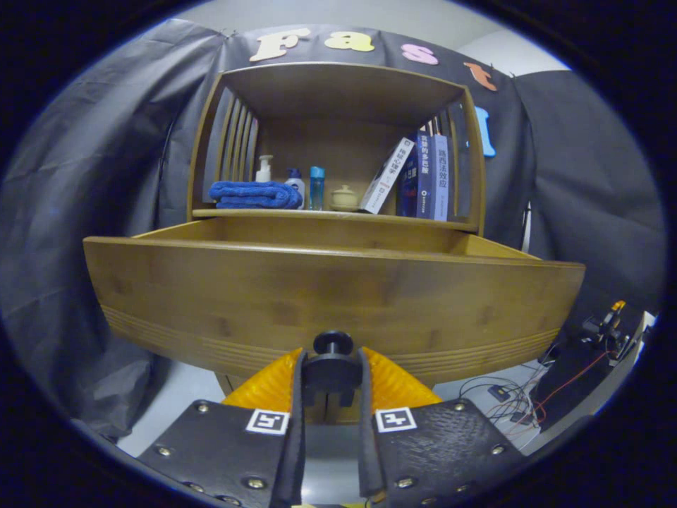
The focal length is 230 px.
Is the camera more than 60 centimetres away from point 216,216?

no

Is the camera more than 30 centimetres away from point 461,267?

no

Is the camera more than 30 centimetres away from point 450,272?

no

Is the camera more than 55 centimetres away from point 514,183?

yes

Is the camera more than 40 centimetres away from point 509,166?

yes

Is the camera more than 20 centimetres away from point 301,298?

no

